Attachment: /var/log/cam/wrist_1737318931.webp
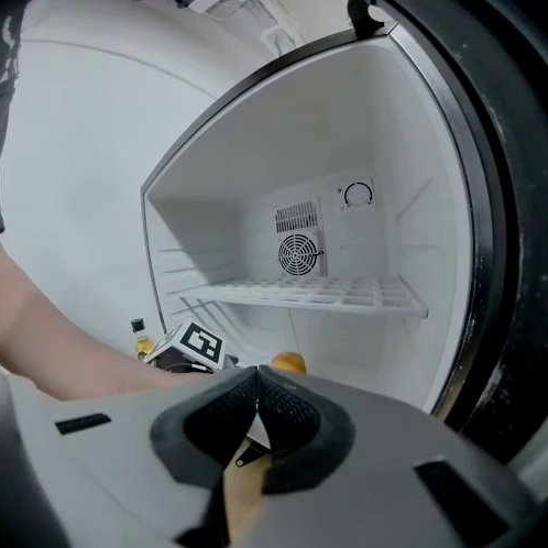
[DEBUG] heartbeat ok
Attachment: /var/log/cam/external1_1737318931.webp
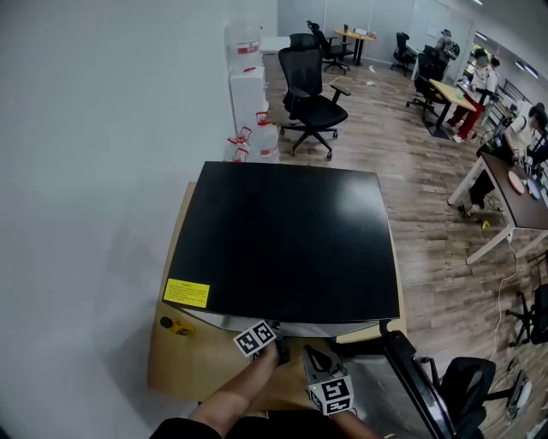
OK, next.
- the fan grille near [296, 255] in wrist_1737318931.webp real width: 7.6 cm.
